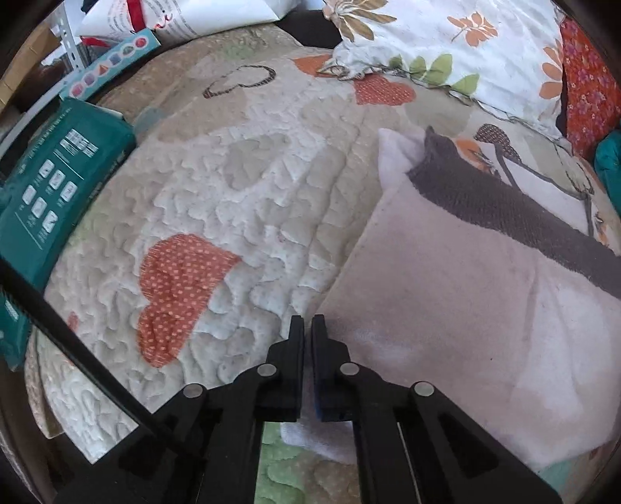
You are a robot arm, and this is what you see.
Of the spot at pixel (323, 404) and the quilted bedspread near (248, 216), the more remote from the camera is the quilted bedspread near (248, 216).
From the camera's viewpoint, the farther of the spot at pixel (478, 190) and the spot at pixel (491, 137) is the spot at pixel (491, 137).
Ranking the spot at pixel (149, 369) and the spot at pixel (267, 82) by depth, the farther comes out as the spot at pixel (267, 82).
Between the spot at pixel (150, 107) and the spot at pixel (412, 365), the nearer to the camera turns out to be the spot at pixel (412, 365).
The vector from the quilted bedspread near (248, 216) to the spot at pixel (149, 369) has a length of 122 millimeters.
